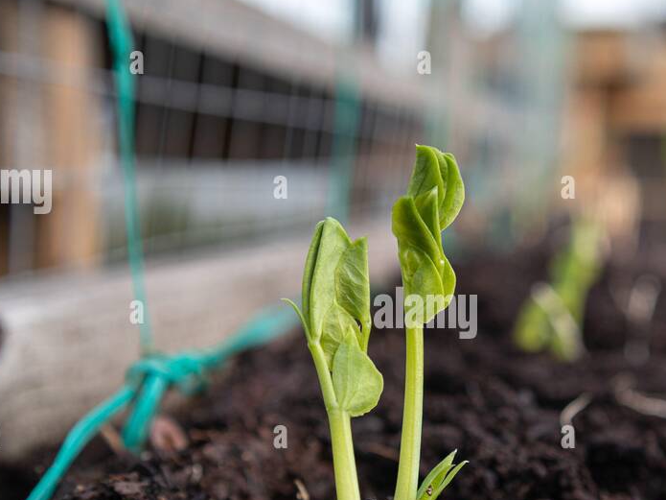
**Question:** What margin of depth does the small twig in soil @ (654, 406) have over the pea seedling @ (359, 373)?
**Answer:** 108 millimeters

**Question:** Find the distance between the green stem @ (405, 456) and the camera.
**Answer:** 166 millimeters

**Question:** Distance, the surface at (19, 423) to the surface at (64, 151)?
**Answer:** 98 millimeters

